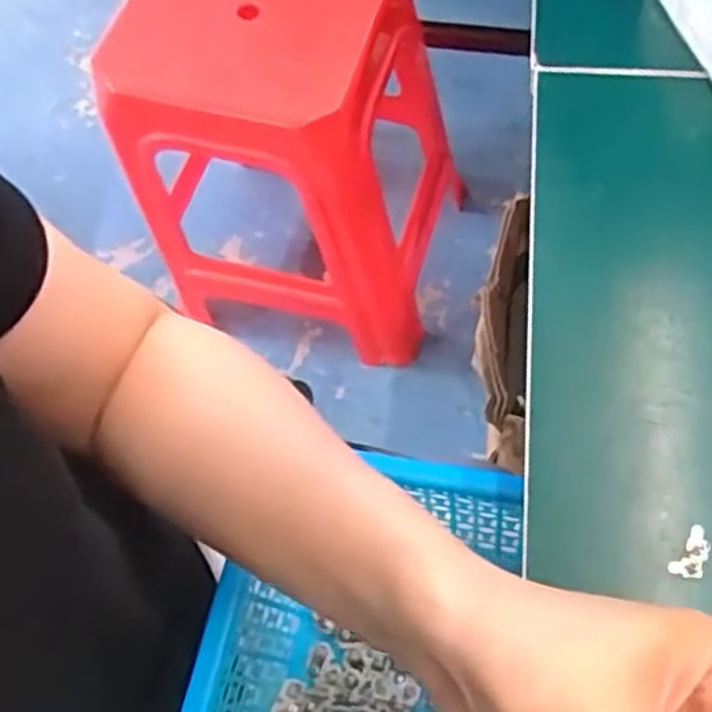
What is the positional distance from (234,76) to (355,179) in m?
0.16

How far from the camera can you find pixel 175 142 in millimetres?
932

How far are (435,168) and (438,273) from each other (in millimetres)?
158

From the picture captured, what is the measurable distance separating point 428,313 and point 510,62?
442 millimetres

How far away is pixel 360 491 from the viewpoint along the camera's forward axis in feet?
0.96

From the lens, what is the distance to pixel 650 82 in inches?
16.86

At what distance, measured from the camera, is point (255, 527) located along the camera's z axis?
12.26 inches

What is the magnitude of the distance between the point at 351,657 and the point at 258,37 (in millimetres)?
710

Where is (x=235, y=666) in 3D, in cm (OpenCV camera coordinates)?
(-5.4, 15.2, 40.1)

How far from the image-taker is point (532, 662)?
0.22 metres

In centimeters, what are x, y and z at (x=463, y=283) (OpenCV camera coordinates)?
(17.8, -11.3, 124.9)

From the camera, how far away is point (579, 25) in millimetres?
600

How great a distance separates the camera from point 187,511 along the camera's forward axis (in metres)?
0.33

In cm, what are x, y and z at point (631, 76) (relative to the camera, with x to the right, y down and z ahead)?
(15.5, -15.5, 42.9)

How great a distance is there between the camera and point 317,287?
1.09 meters

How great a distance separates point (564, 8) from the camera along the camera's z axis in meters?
0.59
